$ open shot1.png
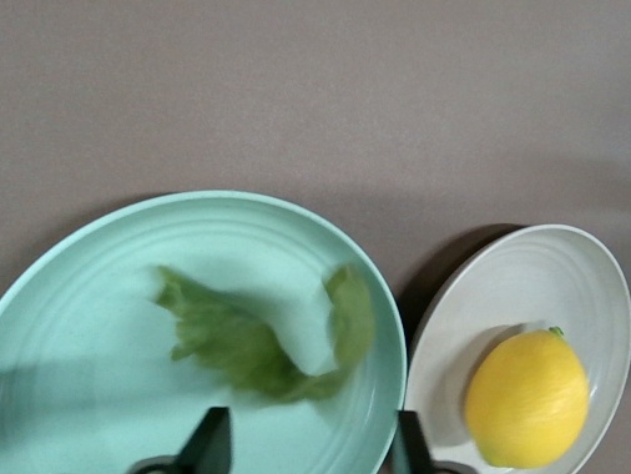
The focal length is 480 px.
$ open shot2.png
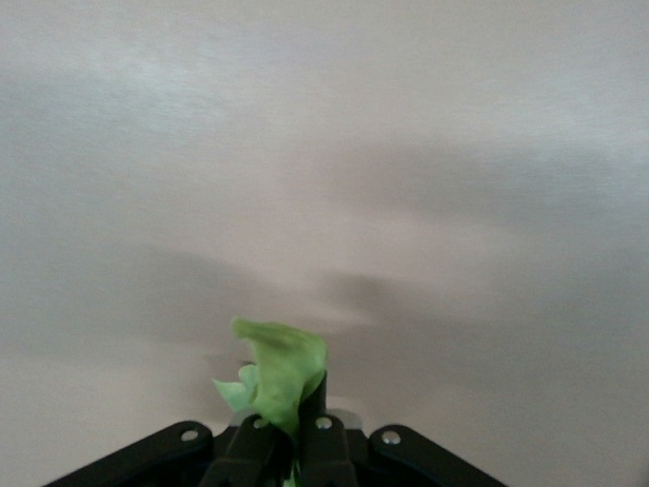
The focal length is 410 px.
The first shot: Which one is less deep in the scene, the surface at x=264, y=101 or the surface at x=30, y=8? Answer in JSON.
{"value": "surface at x=30, y=8"}
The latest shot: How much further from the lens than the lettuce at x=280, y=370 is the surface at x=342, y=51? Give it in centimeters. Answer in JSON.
{"value_cm": 4.5}
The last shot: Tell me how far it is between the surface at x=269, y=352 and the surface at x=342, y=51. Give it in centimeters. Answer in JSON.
{"value_cm": 12.8}
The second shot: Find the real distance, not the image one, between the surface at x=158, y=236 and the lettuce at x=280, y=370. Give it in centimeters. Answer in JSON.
{"value_cm": 10.8}
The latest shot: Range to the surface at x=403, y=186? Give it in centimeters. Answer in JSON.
{"value_cm": 18.8}
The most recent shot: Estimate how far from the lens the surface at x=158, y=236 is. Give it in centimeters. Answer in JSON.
{"value_cm": 20.2}
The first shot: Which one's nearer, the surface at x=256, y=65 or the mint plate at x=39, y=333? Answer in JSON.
{"value": "mint plate at x=39, y=333"}
